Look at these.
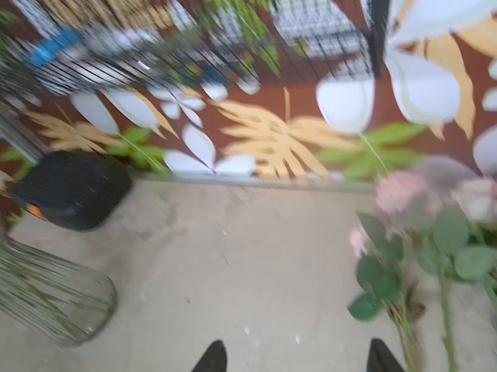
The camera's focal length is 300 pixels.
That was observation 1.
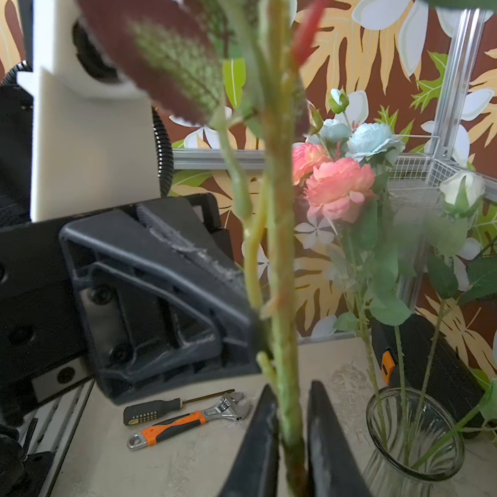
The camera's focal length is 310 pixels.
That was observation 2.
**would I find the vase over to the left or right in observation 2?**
Right

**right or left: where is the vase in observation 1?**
Left

